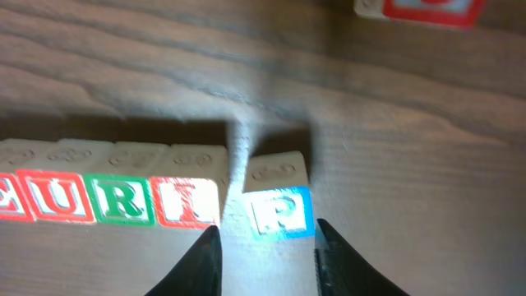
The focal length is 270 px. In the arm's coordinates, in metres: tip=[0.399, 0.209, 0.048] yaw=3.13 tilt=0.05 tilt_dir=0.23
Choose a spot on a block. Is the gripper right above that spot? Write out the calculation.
Block: at (276, 196)
Going straight down, the gripper lands at: (263, 200)
Offset right in the image ≈ 0.006 m
Offset up in the image ≈ 0.002 m
Image right, in the arm's axes = (cos(yaw), sin(yaw)) = (cos(3.13), sin(3.13)) = (-1.000, 0.012)
Image up, in the arm's axes = (-sin(yaw), cos(yaw)) = (-0.012, -1.000)
Move = offset right × image right + offset up × image up = 0.006 × (-1.000, 0.012) + 0.002 × (-0.012, -1.000) = (-0.006, -0.002) m
Goal = tip + move = (0.399, 0.209) + (-0.006, -0.002) = (0.393, 0.207) m
Distance to move = √((-0.006)² + (-0.002)²) = 0.006 m
Lined up (within 0.02 m)? 0.006 < 0.02, so yes
